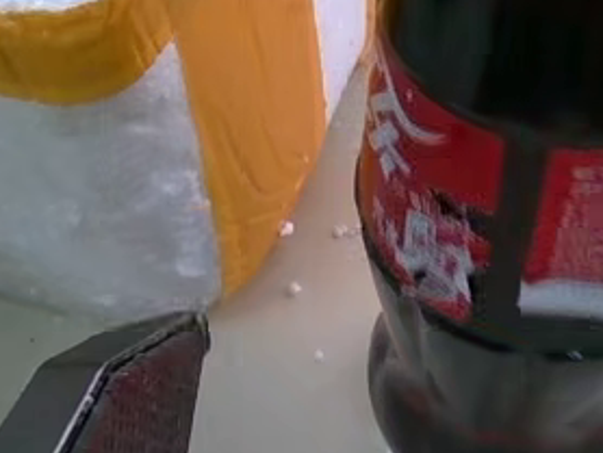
(1) Compare the depth of pixel column 79, row 24 and pixel column 525, row 209; which is closer to the camera?
Solution: Pixel column 525, row 209.
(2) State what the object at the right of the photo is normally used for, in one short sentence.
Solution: It is normally used for holding and pouring a liquid.
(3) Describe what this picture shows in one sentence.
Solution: A close-up shows a dark bottle-like container with a worn red label beside a white and orange plastic bag, with small white crumbs on a pale surface and a dark gripper finger at the lower left.
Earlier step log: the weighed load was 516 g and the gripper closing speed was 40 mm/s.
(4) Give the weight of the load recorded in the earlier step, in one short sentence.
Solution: The load weighed 516 g.
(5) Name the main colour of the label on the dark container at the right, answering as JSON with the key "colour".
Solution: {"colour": "red"}
